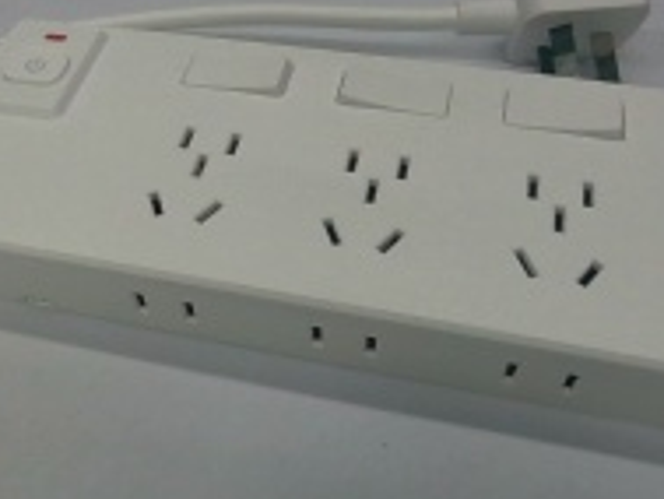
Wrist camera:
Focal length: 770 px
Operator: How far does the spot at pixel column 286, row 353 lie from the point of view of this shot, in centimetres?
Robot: 18.6 cm
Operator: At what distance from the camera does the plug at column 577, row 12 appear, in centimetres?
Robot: 22.0 cm
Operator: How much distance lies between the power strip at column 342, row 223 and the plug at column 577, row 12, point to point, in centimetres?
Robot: 9.8 cm
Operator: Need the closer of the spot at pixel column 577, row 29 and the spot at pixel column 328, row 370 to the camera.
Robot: the spot at pixel column 328, row 370
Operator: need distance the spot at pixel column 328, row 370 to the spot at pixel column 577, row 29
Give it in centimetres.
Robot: 12.6 cm
